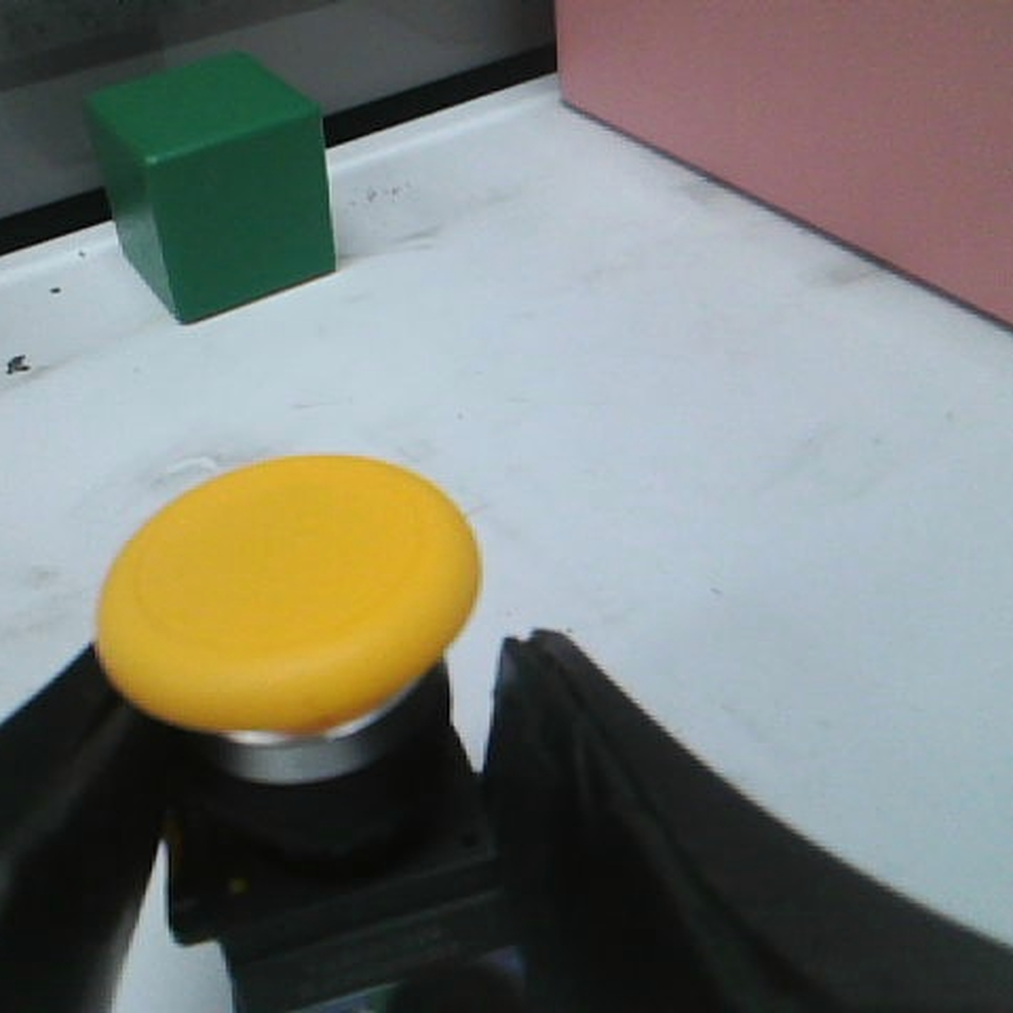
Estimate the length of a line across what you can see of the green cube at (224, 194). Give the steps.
Real size: about 6.5 cm
Edge pixels: (190, 66), (253, 298)
Apparent size = sqrt((253 - 190)^2 + (298 - 66)^2) = 240 px
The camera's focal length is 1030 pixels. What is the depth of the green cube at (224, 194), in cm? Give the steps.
Depth = focal length * real size / apparent size = 1030 * 6.5 / 240 = 27.9 cm
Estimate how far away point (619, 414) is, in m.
0.242
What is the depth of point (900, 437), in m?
0.228
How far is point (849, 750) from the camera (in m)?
0.174
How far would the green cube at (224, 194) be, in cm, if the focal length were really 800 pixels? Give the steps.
Depth = focal length * real size / apparent size = 800 * 6.5 / 240 = 21.7 cm
